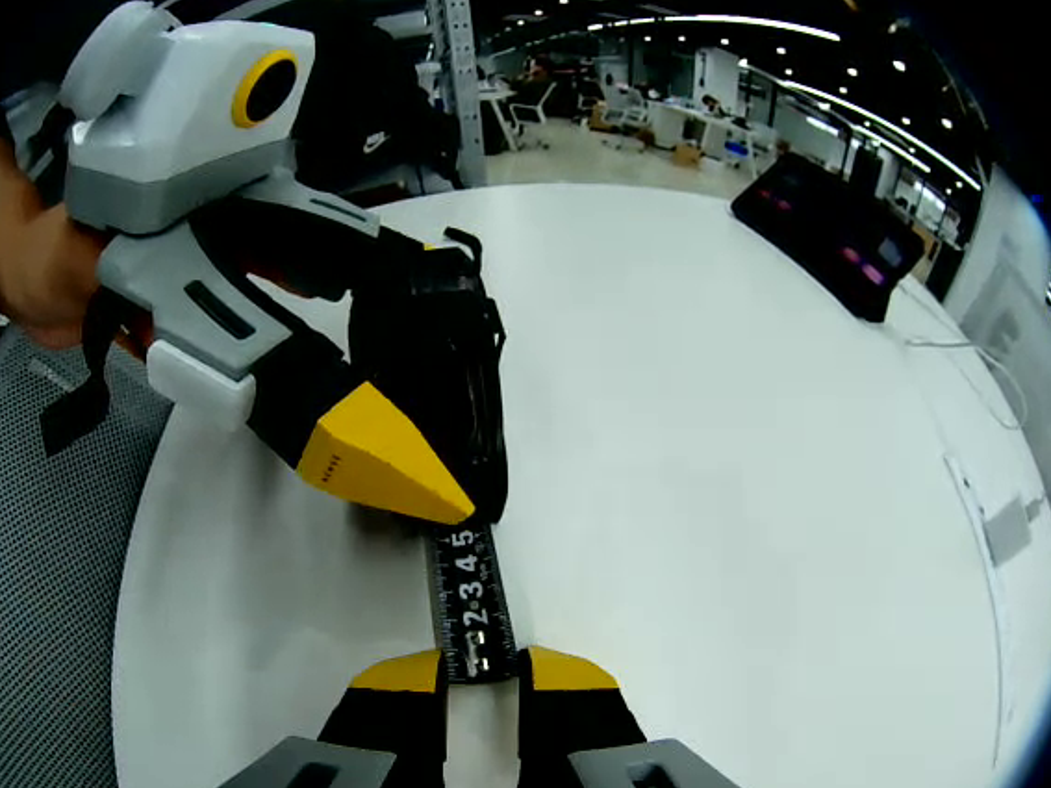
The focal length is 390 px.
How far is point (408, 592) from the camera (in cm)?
14.5
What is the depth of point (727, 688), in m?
0.11
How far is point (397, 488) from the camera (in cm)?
10.9
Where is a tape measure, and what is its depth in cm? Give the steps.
Pixel: (473, 627)
Edges: (431, 611), (502, 596)
Size in pixels = √((502 − 431)² + (611 − 596)²) = 73 px
True size ≈ 2.2 cm
Depth = focal length × true size ÷ size in pixels = 390 × 2.2 ÷ 73 = 11.8 cm
